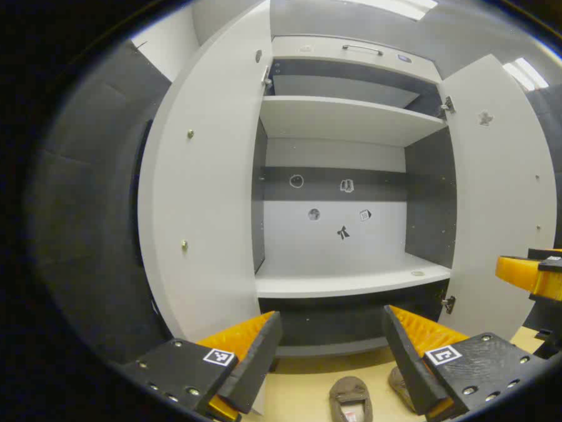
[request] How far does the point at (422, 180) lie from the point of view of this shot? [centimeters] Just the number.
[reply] 45.2
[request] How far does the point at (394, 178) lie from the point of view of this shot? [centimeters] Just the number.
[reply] 52.3
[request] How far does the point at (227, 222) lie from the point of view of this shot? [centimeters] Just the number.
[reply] 24.3
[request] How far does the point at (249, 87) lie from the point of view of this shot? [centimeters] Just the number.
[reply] 26.2
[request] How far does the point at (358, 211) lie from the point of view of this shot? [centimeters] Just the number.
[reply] 53.7
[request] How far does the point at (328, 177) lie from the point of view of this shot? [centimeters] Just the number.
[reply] 55.4
